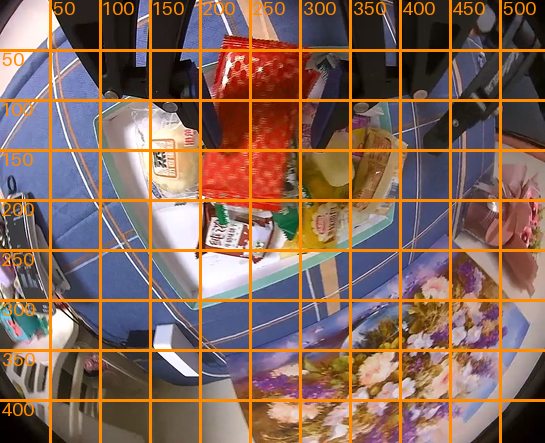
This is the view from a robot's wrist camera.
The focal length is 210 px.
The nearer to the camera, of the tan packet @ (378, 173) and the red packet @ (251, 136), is the red packet.
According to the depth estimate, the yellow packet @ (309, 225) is 20 centimeters from the camera.
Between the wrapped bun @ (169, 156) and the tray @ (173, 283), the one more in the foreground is the wrapped bun.
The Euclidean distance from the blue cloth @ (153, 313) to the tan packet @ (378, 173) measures 34 centimeters.
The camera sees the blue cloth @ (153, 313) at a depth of 24 centimeters.
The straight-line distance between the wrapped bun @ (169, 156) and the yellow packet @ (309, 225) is 14 centimeters.
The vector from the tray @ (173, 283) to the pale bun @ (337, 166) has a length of 21 centimeters.
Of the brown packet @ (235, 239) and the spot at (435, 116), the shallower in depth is the brown packet @ (235, 239).
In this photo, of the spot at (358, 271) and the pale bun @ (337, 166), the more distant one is the spot at (358, 271).
